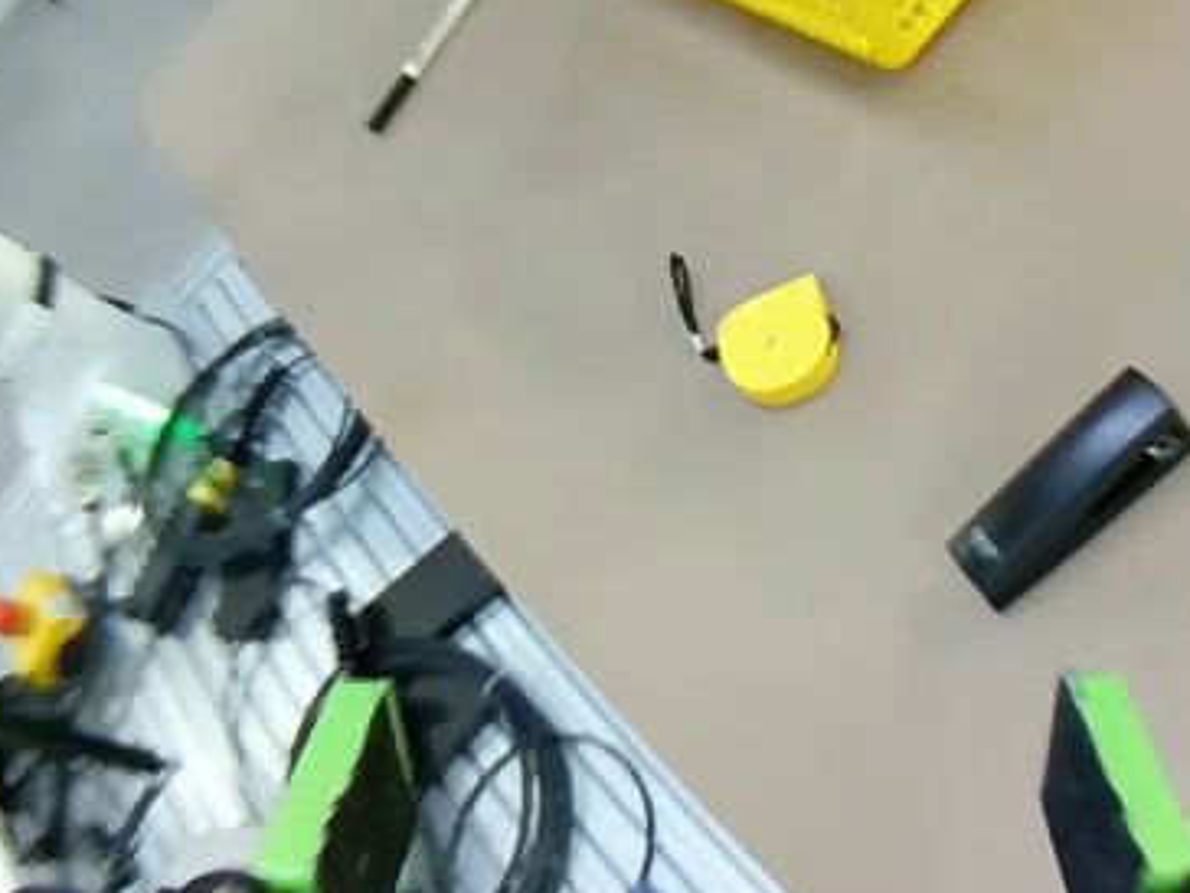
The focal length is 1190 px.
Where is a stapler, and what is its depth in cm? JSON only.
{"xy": [1126, 436], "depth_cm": 46.7}
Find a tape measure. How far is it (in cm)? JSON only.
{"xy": [779, 345], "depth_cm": 59.2}
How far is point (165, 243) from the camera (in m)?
2.45
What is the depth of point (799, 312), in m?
0.60
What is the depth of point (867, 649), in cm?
52.3
